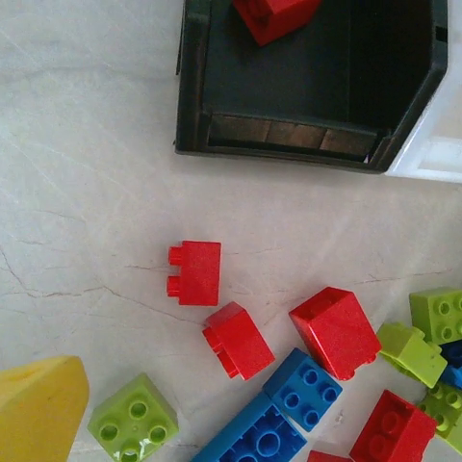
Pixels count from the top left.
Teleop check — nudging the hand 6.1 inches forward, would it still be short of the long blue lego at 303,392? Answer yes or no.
No
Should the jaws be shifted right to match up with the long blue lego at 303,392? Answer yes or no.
Yes
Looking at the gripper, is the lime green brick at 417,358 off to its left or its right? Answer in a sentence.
I'm going with right.
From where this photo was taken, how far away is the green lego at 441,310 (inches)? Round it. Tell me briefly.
Looks like 10 inches.
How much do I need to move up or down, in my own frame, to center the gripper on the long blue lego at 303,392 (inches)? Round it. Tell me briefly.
A correction of 4 inches down.
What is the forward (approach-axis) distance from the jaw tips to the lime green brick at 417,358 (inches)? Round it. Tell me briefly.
Something like 4 inches.
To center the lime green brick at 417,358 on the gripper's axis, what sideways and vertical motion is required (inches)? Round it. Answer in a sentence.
Move the gripper 3 inches right and 4 inches down.
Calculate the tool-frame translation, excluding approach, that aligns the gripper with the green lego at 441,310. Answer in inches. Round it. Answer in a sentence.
To line the gripper up with the green lego at 441,310 in its own frame, it should move 4 inches right and 3 inches down.
